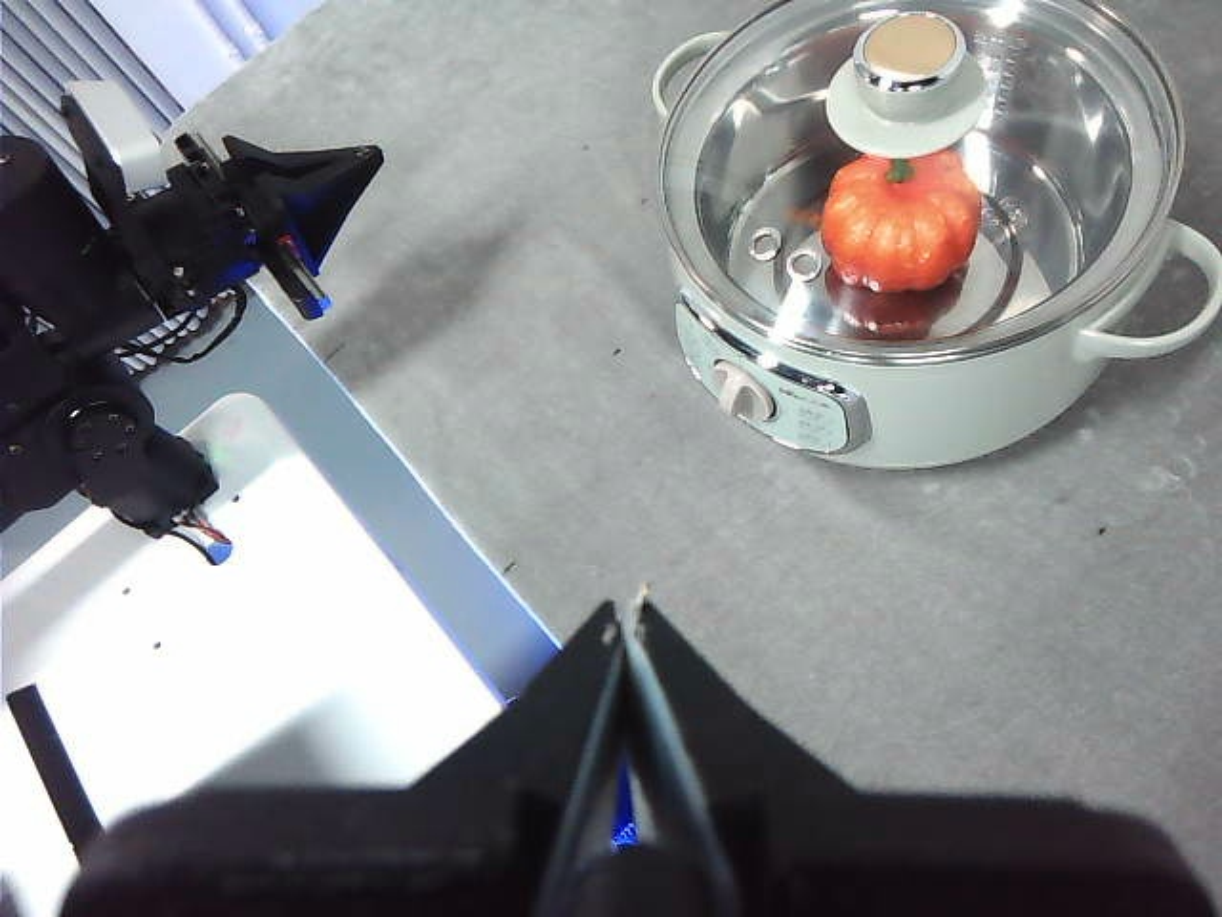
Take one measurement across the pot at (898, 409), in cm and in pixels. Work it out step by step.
Physical size ≈ 22.2 cm
Edge pixels: (668, 248), (1169, 211)
Size in pixels = √((1169 - 668)² + (248 - 211)²) = 502 px
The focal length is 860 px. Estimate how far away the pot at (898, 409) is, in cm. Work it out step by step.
Distance from the camera = focal length × physical size / size in pixels = 860 × 22.2 / 502 = 38.0 cm
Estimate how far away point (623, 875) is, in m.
0.075
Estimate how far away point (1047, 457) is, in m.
0.478
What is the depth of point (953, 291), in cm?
48.5
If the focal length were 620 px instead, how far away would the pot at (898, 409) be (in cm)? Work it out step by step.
Distance from the camera = focal length × physical size / size in pixels = 620 × 22.2 / 502 = 27.4 cm
